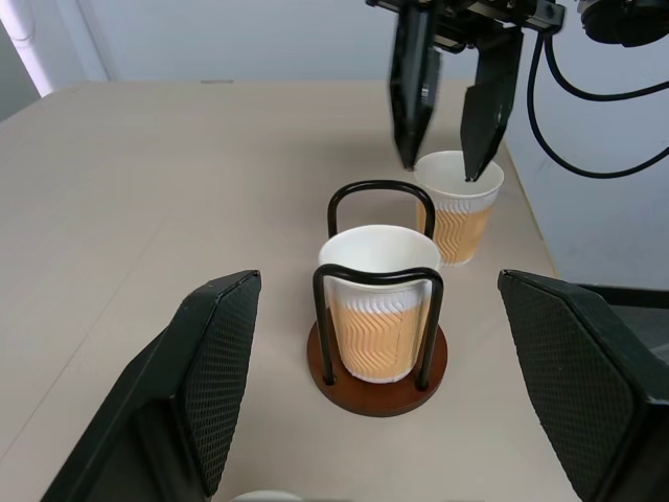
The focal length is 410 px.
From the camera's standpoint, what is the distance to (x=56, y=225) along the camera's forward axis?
1.467 ft

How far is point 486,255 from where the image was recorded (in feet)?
1.265

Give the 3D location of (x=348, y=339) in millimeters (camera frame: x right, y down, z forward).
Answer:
(8, 54, 255)

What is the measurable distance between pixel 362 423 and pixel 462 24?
24.7cm

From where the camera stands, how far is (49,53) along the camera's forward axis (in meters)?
0.746

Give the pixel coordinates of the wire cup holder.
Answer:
(376, 304)

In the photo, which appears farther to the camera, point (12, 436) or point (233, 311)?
point (12, 436)

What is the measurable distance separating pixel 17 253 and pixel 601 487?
1.679 feet

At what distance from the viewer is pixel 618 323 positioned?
0.225 feet

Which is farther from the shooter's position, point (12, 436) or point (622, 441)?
point (12, 436)

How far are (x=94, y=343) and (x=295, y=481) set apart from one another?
20.0 centimetres

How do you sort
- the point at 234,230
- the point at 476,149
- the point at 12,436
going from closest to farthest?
the point at 476,149, the point at 12,436, the point at 234,230

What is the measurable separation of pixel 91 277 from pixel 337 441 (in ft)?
0.914

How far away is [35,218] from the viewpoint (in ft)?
1.513

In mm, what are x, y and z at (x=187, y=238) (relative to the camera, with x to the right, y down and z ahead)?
(-150, -14, 419)

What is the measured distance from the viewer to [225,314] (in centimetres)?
7.8

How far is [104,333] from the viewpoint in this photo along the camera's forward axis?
1.112 feet

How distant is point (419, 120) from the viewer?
179 mm
